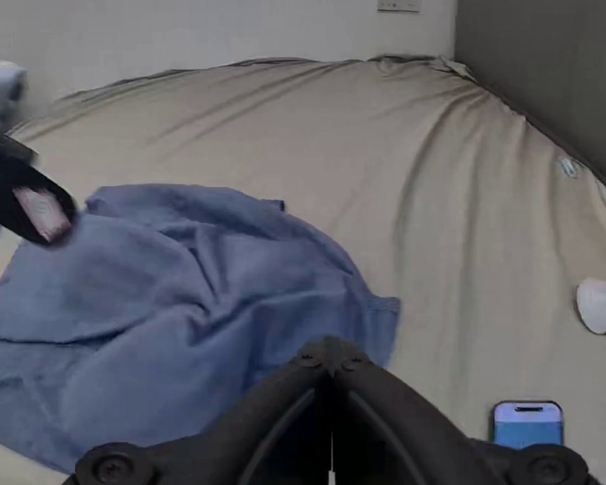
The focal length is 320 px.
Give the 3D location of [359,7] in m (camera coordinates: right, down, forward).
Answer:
(0.203, -0.912, 0.989)

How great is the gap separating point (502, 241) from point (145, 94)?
115.7 cm

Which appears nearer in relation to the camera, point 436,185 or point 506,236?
point 506,236

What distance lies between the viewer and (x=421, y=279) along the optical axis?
343 millimetres

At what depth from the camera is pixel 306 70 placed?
1.003m

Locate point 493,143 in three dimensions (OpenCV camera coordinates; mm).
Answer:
(396, -201, 555)

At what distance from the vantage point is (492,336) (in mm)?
280

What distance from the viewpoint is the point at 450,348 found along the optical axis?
280 millimetres

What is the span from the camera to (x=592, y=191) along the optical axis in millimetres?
416

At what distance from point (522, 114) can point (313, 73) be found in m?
0.688

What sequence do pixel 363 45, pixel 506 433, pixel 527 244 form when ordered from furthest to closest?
1. pixel 363 45
2. pixel 527 244
3. pixel 506 433

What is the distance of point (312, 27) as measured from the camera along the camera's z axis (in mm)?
1055

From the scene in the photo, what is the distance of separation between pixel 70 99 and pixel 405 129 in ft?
4.908

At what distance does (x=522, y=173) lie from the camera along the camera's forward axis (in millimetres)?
475

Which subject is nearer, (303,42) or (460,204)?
(460,204)

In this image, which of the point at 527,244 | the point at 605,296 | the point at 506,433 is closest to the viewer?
the point at 506,433

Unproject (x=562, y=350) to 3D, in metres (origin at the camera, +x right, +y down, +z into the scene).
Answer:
(0.270, 0.125, 0.248)

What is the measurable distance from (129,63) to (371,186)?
1314mm

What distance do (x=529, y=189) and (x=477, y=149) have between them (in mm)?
143

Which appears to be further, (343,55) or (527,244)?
(343,55)

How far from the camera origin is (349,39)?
1086mm

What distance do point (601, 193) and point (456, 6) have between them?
1.011 meters

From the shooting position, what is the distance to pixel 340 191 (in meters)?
0.468
